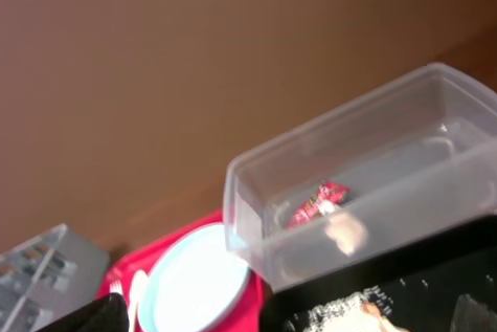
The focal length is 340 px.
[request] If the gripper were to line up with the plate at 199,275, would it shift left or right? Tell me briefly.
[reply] Left, that's it.
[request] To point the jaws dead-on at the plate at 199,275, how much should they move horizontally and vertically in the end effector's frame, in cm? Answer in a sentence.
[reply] It's 13.3cm to the left and 25.0cm down in the gripper's frame.
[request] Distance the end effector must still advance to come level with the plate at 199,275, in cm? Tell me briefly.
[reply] Close to 31.9cm.
